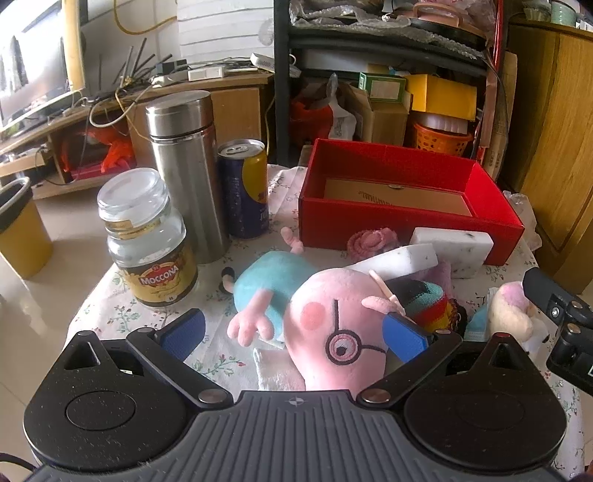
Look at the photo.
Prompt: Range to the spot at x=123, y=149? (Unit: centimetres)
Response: 72.1 centimetres.

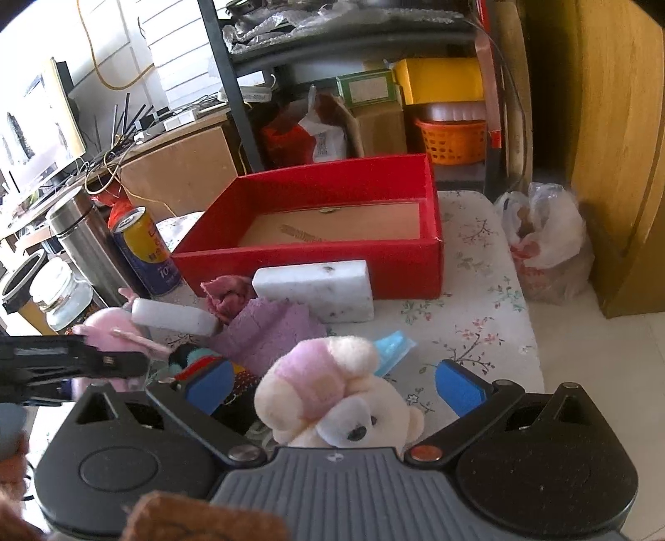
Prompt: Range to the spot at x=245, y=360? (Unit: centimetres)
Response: 23.6 centimetres.

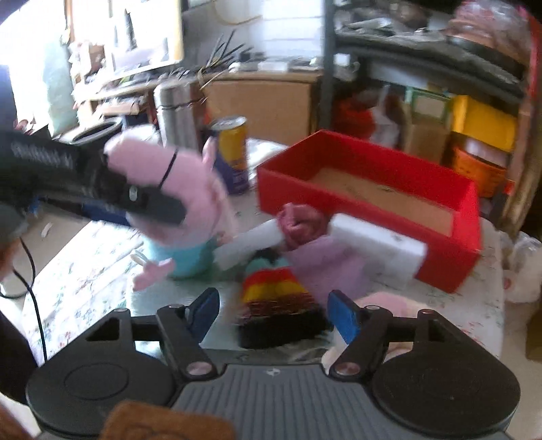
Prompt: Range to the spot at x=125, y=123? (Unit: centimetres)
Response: 114.6 centimetres.

